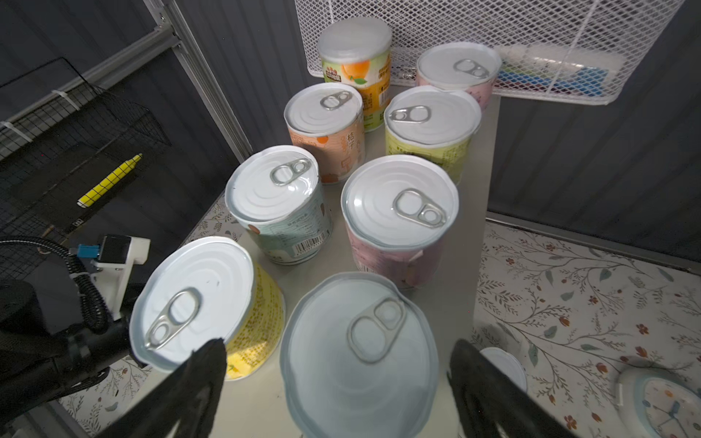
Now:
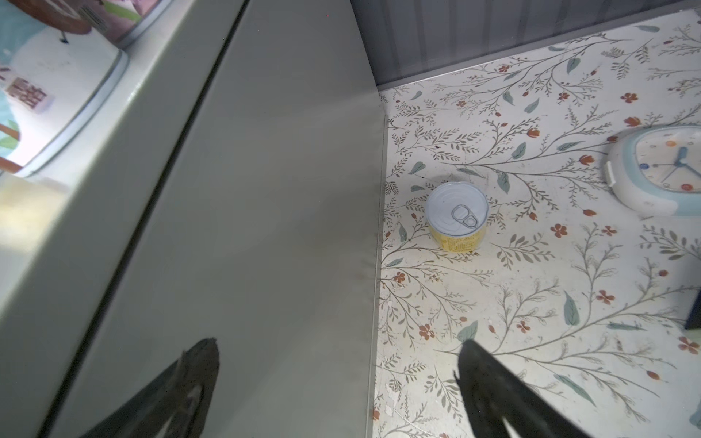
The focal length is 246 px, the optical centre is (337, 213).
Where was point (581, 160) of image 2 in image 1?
[597, 366]
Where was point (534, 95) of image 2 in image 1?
[571, 286]
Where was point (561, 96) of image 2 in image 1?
[591, 299]
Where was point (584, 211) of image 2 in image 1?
[592, 414]
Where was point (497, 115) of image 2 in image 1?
[538, 288]
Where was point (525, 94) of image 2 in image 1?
[563, 281]
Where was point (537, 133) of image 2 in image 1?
[567, 322]
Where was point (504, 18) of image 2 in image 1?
[563, 209]
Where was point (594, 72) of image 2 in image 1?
[620, 291]
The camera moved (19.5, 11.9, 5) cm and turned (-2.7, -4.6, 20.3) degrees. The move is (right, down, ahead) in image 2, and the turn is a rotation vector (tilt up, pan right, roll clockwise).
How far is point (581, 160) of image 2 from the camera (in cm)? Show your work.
Same point in image 1: (597, 366)
Lens distortion: small, but non-square pixels can throw off triangulation
Depth by eye ~ 33.5 cm
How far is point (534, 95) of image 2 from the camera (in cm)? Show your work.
Same point in image 1: (571, 286)
Lens distortion: small, but non-square pixels can throw off triangulation
Depth by eye ~ 40.0 cm
